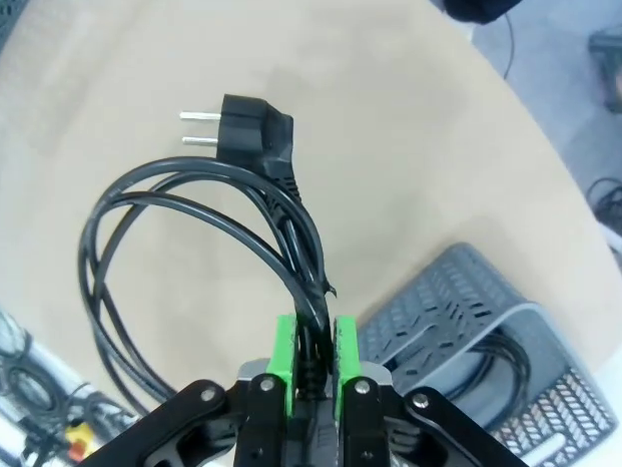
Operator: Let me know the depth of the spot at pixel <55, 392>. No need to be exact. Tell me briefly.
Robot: It's 63 centimetres away.
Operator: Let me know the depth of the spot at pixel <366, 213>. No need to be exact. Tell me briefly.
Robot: It's 31 centimetres away.
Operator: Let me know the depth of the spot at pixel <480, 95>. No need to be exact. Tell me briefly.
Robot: It's 27 centimetres away.
